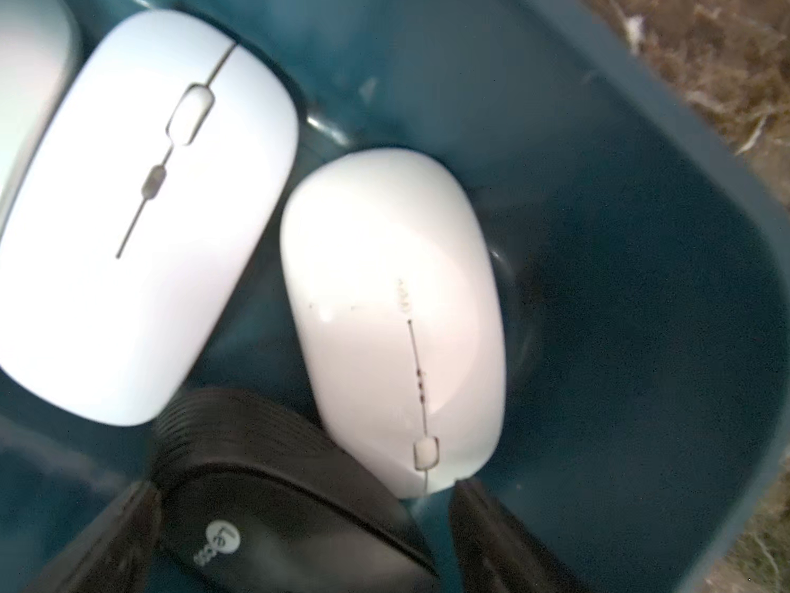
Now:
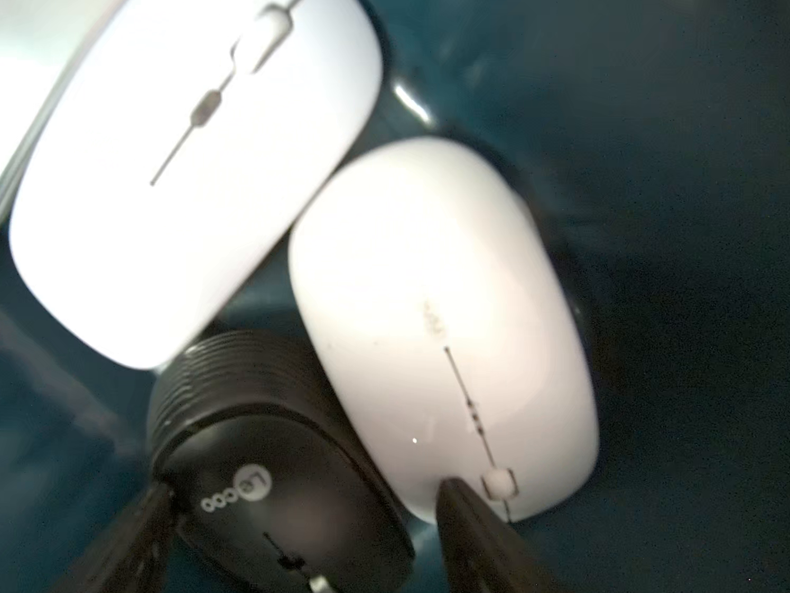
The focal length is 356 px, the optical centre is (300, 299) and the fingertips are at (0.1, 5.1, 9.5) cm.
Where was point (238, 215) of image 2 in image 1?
[198, 264]
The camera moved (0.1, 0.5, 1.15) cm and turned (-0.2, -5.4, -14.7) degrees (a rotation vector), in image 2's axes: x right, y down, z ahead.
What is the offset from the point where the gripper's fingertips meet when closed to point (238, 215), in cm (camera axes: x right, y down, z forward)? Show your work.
Same point in image 1: (198, 264)
Lens distortion: small, but non-square pixels can throw off triangulation
Depth by eye ≈ 8.2 cm
Right of the camera = (x - centre x) × depth / focal length = (238 - 300) × 8.2 / 356 = -1.4 cm
Down from the camera = (y - centre y) × depth / focal length = (215 - 299) × 8.2 / 356 = -1.9 cm
Offset = (right, down, depth) - fingertips = (-1.4, -1.9, 8.2) - (0.1, 5.1, 9.5) = (-1.5, -7.0, -1.3) cm
Is that point where the fingertips would close? no
